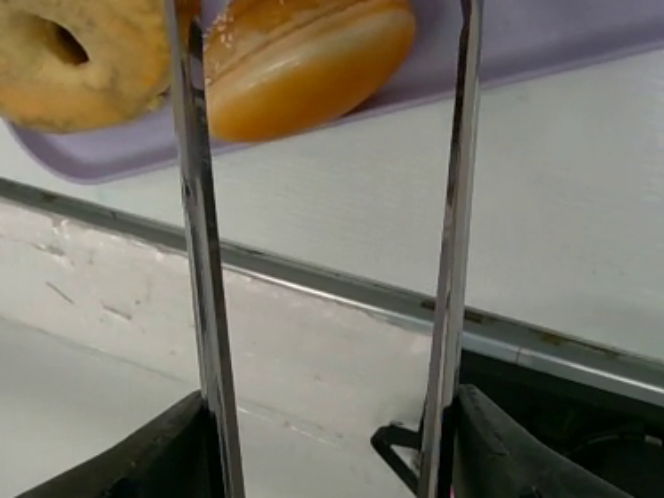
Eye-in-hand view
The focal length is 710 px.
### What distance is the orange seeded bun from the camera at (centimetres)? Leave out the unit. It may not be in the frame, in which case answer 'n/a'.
21.1

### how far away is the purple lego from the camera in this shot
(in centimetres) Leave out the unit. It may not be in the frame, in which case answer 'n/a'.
n/a

